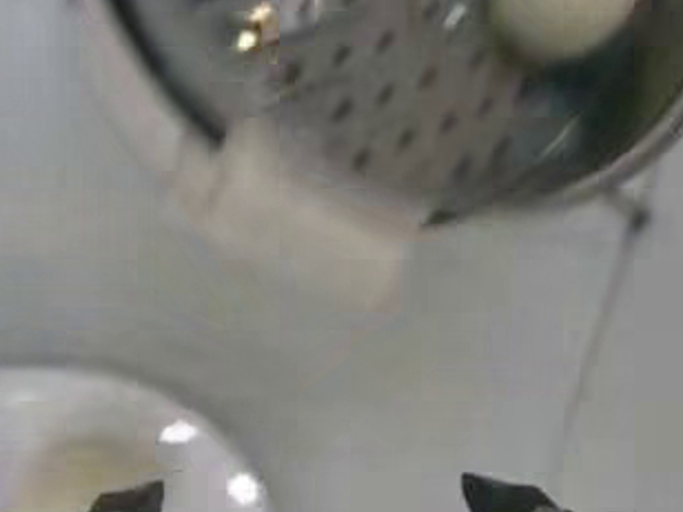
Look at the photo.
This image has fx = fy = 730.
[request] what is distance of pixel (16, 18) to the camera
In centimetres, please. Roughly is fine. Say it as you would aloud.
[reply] forty-one centimetres
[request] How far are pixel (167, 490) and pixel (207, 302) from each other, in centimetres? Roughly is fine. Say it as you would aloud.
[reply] twelve centimetres
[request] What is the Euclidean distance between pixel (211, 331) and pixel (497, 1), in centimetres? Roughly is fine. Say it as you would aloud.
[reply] twenty-five centimetres
